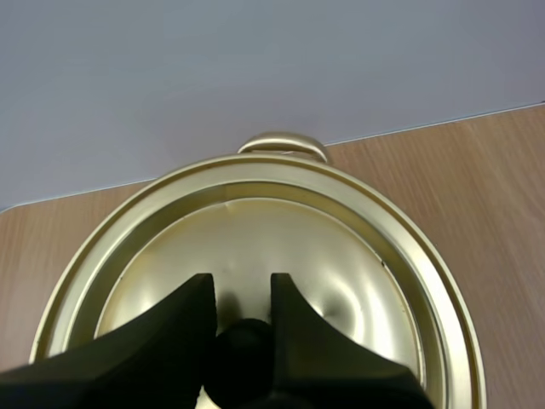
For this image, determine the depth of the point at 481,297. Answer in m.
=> 0.200 meters.
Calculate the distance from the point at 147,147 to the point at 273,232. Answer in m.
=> 0.133 meters.
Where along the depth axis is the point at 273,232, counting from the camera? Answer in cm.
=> 14.9 centimeters.
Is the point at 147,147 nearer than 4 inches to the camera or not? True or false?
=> False.
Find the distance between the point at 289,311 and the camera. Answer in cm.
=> 8.9 centimeters.
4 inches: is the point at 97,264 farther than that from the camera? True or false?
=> True.
